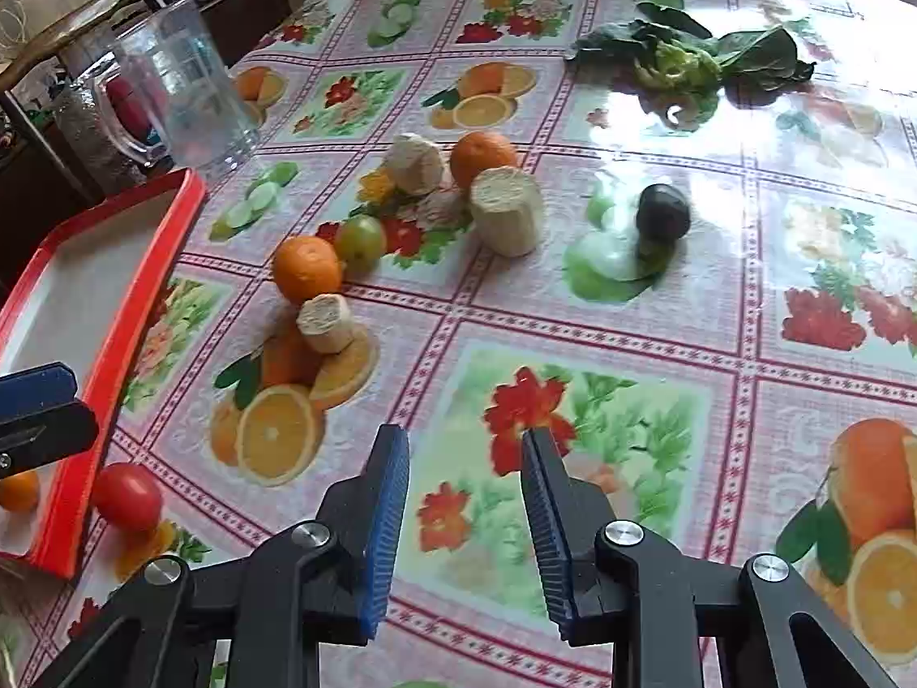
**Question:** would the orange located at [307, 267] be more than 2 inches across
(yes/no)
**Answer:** no

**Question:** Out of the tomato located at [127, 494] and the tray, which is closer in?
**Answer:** the tomato

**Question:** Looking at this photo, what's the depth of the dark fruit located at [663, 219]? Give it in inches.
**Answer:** 8.0 inches

